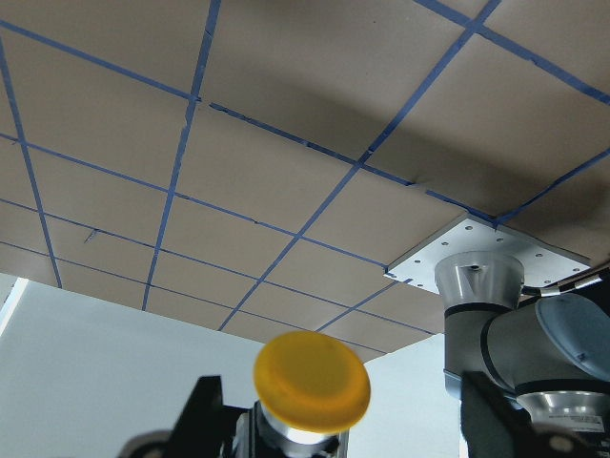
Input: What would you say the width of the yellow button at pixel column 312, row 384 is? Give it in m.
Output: About 0.053 m.
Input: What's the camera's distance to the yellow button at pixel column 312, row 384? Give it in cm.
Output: About 19.8 cm.
